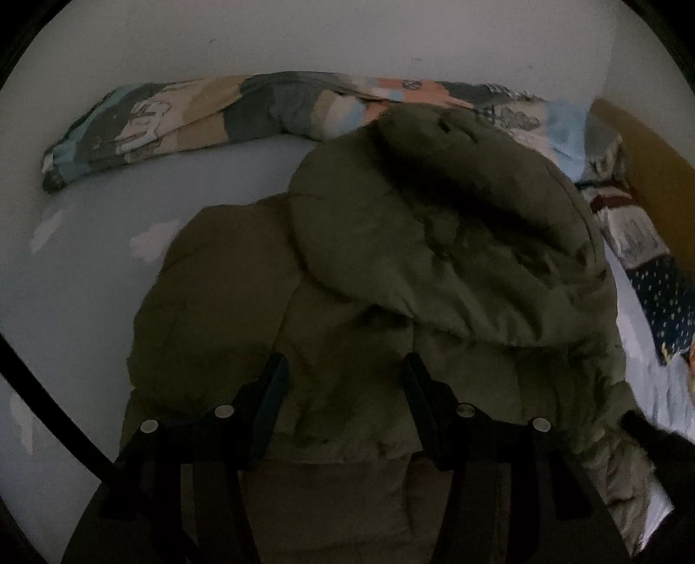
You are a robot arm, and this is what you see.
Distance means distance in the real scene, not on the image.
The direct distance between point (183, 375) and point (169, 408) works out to 25 mm.
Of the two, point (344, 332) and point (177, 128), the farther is point (177, 128).
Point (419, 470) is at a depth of 129 mm.
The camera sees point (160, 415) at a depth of 124 mm.
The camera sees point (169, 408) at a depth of 121 mm.
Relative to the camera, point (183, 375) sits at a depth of 125 mm.
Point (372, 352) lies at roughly 134 mm from the camera.
